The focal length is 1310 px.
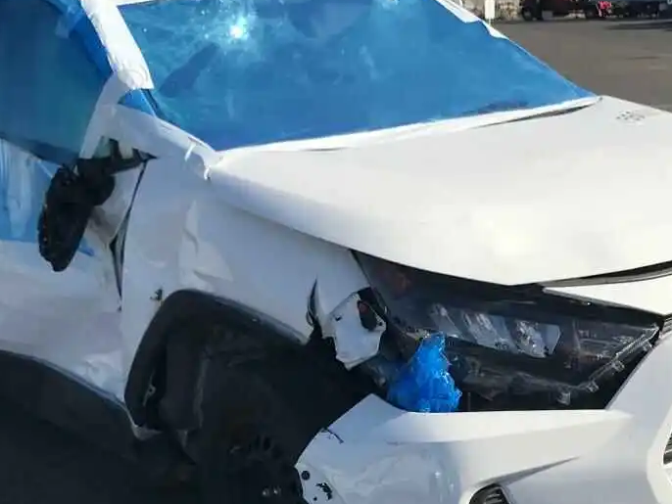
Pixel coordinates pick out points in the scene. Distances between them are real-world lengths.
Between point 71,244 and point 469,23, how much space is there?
5.92ft

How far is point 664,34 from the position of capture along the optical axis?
43.4 meters

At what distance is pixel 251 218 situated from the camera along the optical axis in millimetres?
3343

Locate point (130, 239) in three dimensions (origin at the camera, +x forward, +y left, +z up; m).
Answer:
(3.79, 0.59, 0.03)

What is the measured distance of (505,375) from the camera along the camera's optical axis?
9.38 feet

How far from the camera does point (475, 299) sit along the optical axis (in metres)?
2.90

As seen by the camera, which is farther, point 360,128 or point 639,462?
point 360,128

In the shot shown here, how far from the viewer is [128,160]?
3.82m

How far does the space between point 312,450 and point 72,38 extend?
1834 mm

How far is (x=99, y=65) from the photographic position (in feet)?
13.3

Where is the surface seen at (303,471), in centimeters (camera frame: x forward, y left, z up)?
(303, 8, -51)

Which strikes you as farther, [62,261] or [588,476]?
[62,261]

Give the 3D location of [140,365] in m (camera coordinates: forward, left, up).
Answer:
(3.77, 0.56, -0.33)

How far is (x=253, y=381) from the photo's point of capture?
3280 millimetres

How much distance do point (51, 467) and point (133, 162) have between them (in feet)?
6.03

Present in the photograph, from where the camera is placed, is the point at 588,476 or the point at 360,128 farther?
the point at 360,128

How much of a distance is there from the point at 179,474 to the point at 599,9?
60.5m

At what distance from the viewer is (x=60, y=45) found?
4.30m

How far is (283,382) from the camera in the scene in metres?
3.20

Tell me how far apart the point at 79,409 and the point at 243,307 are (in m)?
1.11

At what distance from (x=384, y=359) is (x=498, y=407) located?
285mm
